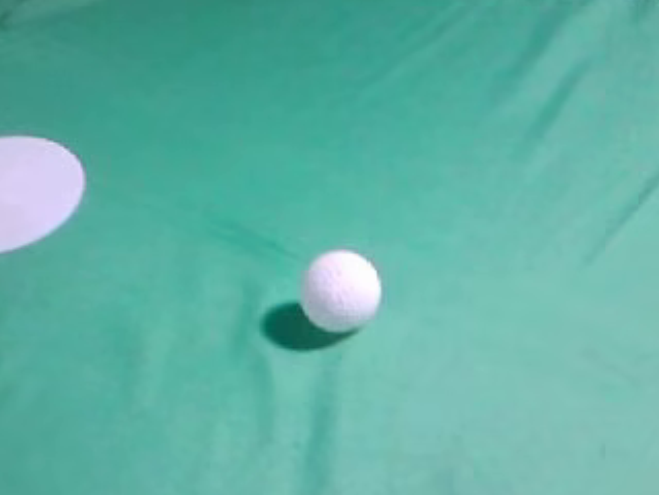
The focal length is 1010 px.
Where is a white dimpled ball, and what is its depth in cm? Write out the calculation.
Position in the image: (340, 285)
Edges: (340, 250), (340, 331)
Apparent size = 331 - 250 = 81 px
True size ≈ 4.0 cm
Depth = focal length × true size / apparent size = 1010 × 4.0 / 81 = 49.9 cm
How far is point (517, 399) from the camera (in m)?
0.462
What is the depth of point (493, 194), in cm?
58.2
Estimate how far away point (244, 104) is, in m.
0.726
